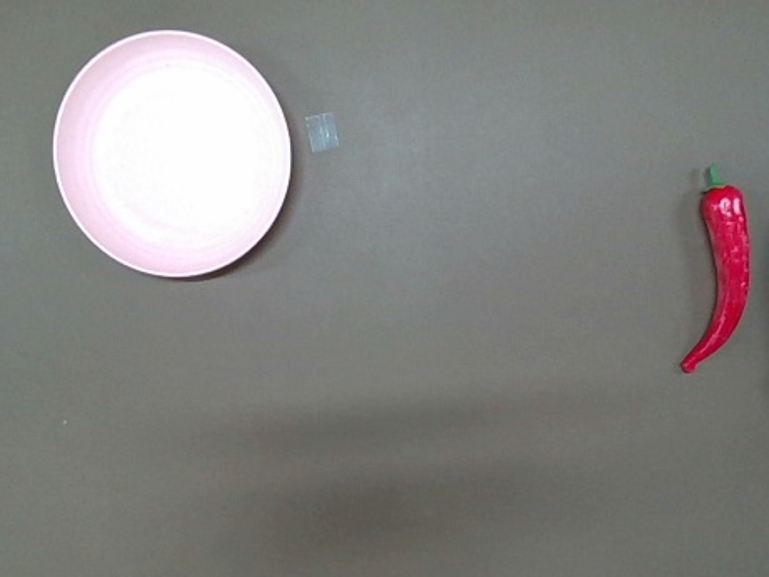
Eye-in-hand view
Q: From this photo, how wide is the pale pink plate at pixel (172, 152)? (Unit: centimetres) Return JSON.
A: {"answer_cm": 19.7}
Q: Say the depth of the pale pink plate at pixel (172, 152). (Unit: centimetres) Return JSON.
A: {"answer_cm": 54.5}
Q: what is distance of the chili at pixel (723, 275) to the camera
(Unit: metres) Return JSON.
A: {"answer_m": 0.548}
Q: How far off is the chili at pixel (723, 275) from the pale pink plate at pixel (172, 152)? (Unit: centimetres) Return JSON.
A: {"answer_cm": 47.9}
